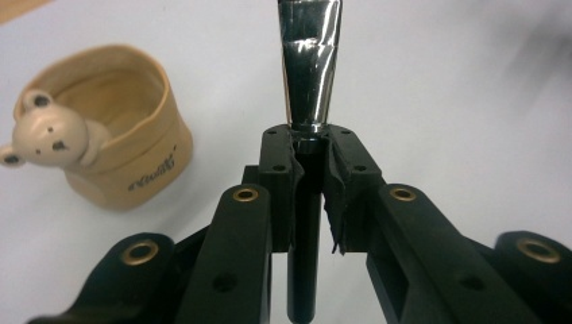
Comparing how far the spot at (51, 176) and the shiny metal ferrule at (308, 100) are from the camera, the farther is the spot at (51, 176).
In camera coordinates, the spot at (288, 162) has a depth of 7.8 cm.
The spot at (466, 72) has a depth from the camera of 30.1 cm.
